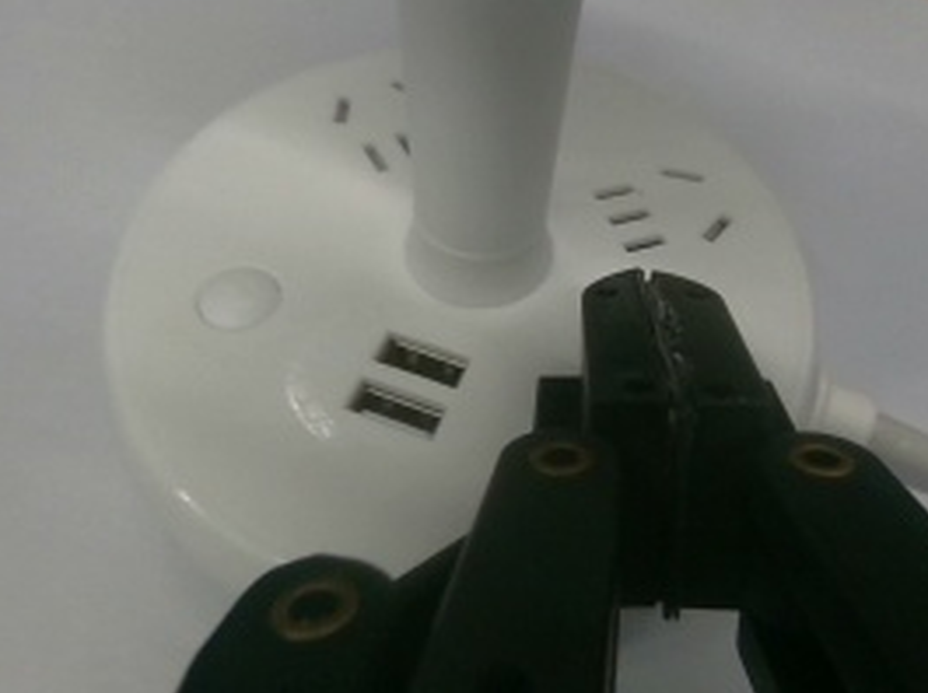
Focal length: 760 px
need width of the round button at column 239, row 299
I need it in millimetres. Approximately 13 millimetres.
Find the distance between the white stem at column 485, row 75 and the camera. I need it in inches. Approximately 3.6 inches.
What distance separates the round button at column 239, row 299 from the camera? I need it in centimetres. Approximately 11.7 centimetres.
